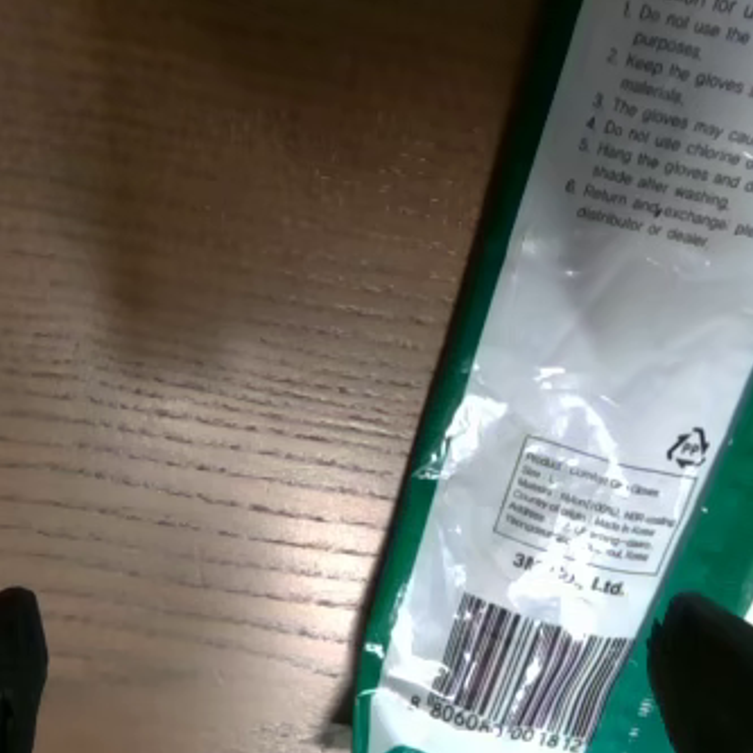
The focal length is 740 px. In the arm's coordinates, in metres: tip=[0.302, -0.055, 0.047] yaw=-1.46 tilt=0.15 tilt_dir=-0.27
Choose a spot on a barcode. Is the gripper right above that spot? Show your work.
Barcode: at (528, 677)
Where the gripper would land: (324, 457)
Gap right in the picture ≈ 0.041 m
Gap up in the picture ≈ -0.045 m
Picture right, in the arm's axes = (cos(yaw), sin(yaw)) = (cos(-1.46), sin(-1.46)) = (0.111, -0.994)
Picture up, in the arm's axes = (-sin(yaw), cos(yaw)) = (0.994, 0.111)
Move = gap right * picture right + gap up * picture up = 0.041 * (0.111, -0.994) + (-0.045) * (0.994, 0.111) = (-0.040, -0.046) m
Target = tip + move = (0.302, -0.055) + (-0.040, -0.046) = (0.262, -0.101) m
Length of the move = sqrt((-0.040)^2 + (-0.046)^2) = 0.061 m
Lined up (within 0.02 m)? 0.061 >= 0.02, so no
